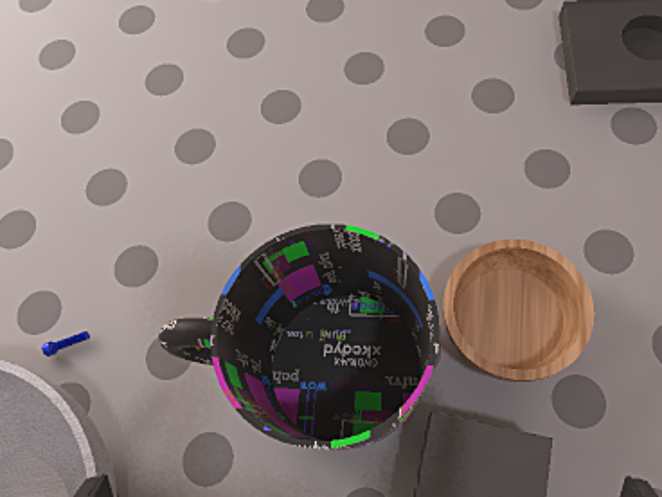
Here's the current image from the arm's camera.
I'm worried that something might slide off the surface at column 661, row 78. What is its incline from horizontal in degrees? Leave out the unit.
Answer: 1
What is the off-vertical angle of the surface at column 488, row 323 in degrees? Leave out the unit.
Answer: 90
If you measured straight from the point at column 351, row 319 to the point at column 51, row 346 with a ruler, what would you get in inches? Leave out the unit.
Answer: 5.3
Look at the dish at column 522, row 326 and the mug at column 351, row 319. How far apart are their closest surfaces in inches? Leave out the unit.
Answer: 0.4
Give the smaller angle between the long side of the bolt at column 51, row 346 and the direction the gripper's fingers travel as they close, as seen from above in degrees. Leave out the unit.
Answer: 20
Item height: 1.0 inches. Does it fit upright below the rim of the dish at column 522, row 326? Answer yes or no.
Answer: No.
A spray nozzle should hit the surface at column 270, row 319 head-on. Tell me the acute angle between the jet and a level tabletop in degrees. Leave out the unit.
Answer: 3
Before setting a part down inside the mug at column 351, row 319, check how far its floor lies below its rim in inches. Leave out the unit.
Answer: 2.5
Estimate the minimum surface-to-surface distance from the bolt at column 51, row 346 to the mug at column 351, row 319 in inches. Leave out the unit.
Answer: 2.4
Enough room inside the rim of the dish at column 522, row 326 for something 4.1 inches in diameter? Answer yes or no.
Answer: No.
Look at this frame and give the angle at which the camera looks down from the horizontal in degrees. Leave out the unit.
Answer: 65
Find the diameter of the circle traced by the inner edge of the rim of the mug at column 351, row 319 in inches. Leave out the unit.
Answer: 2.7
